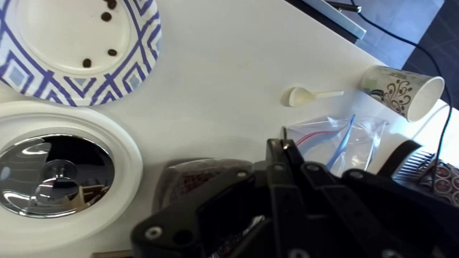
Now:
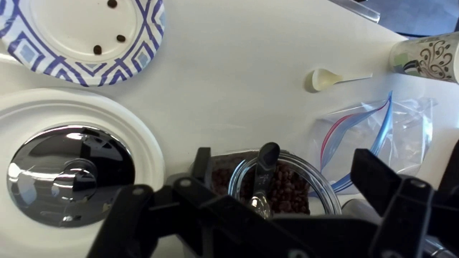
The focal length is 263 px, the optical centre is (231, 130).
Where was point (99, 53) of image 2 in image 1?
[89, 66]
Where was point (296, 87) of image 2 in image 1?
[274, 102]
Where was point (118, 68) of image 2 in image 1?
[108, 89]
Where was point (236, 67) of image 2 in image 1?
[222, 82]
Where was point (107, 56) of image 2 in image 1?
[97, 70]
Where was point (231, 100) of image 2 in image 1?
[212, 111]
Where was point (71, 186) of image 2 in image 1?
[52, 186]
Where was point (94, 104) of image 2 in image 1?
[80, 116]
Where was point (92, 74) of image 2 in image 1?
[82, 95]
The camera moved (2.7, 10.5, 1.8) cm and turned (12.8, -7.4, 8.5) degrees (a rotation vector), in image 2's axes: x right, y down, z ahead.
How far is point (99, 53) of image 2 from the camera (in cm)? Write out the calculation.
Same point in image 1: (89, 66)
Lens distortion: small
With the camera's turn undone = (89, 66) rotated by (-12.8, 7.4, -8.5) degrees = (129, 145)
Parallax in y = 145 - 53 = 92 px
Pixels from centre = 145 - 130 = 15 px
Depth = (focal length * move down - pixels from centre * move ahead) / parallax = (263 * 10.5 - 15 * 1.8) / 92 = (2761.5 - 27) / 92 = 2734.5 / 92 = 29.7 cm
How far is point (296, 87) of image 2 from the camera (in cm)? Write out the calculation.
Same point in image 1: (274, 102)
Lens distortion: small
With the camera's turn undone = (274, 102) rotated by (-12.8, 7.4, -8.5) degrees = (309, 152)
Parallax in y = 152 - 87 = 65 px
Pixels from centre = 152 - 130 = 22 px
Depth = (focal length * move down - pixels from centre * move ahead) / parallax = (263 * 10.5 - 22 * 1.8) / 65 = (2761.5 - 39.6) / 65 = 2721.9 / 65 = 41.9 cm
